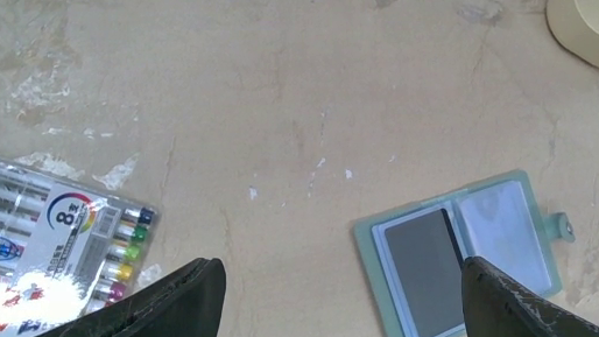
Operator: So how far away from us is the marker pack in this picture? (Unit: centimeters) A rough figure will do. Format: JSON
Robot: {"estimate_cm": 28}
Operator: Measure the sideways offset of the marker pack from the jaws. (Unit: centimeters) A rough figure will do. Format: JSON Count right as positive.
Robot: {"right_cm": -20}
